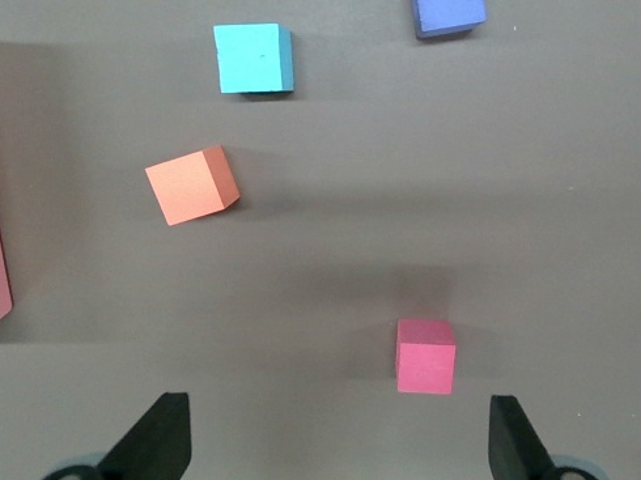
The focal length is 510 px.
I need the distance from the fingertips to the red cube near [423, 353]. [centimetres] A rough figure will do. about 38 cm
